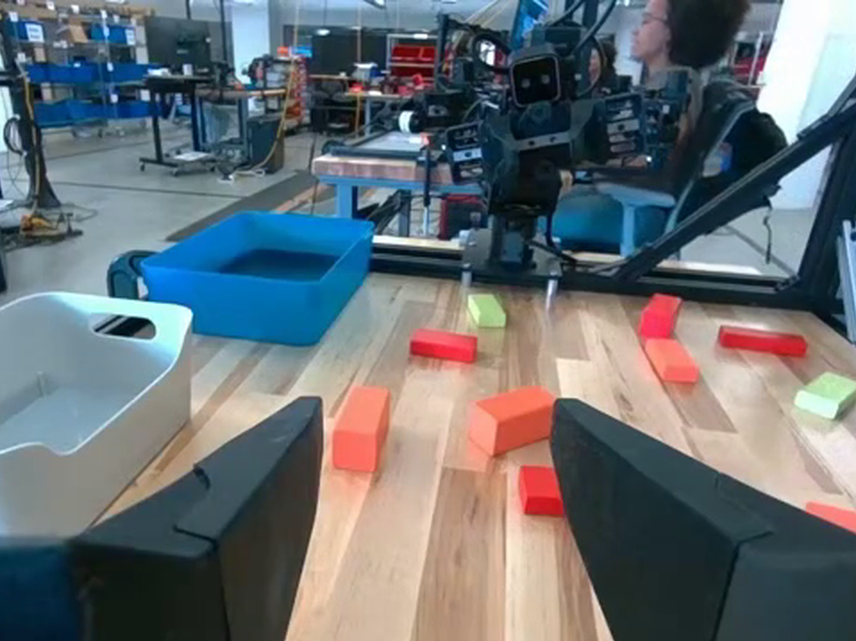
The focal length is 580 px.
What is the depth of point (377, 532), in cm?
33.4
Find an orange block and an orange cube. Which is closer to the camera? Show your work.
Orange block: pixel (511, 413), depth ≈ 40.3 cm
Orange cube: pixel (674, 366), depth ≈ 51.6 cm
Depths: 40.3 < 51.6
Closer to the camera: orange block
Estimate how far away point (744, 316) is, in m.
0.67
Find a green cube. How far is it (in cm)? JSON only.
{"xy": [826, 399], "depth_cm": 46.4}
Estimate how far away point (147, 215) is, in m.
4.05
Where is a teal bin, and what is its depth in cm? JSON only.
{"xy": [281, 261], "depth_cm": 77.2}
